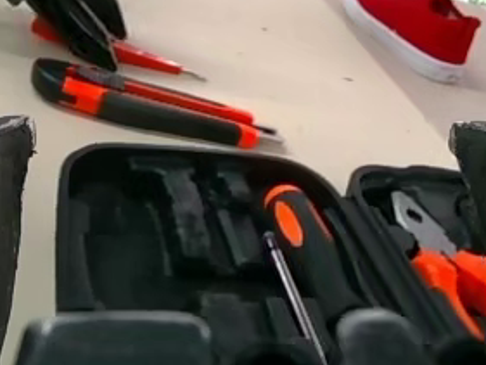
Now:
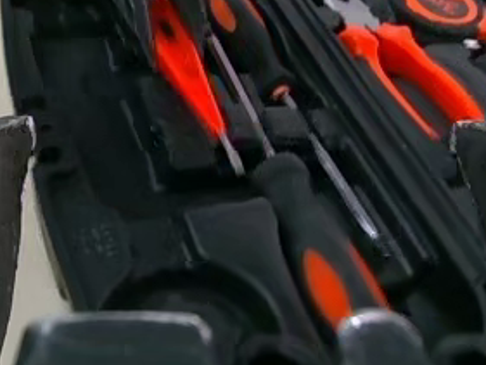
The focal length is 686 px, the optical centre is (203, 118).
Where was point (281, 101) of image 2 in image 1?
hidden
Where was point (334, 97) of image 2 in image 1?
hidden
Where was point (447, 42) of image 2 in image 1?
out of view
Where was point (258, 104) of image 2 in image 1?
[325, 335]
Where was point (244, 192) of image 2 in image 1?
out of view
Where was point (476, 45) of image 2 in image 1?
out of view
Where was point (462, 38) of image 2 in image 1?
out of view
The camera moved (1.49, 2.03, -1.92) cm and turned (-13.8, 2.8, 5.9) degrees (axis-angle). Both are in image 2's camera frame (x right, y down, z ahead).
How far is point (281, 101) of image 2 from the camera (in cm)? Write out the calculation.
Same point in image 1: hidden, so can't triangulate
Depth by eye: about 31.2 cm
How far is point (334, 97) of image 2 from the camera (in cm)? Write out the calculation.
Same point in image 1: hidden, so can't triangulate
Depth by eye: about 31.0 cm
